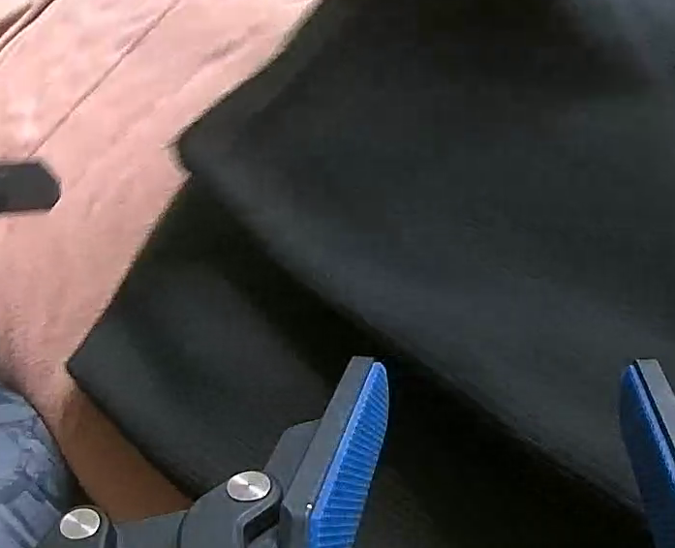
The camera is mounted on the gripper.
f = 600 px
I need to know: is point (176, 203) over 47 cm from the camera?
no
How far is the black garment at pixel (608, 168) from me, looking through this camera in centimeters?
about 16.7 cm
Say whether point (351, 94) sits closer to the lens than point (210, 53) does.
yes
Find the distance between point (107, 331) and the camera. (in centimeters)
about 21.5 cm
How far is point (310, 525) from where the picture was taken in centimeters?
about 7.8 cm
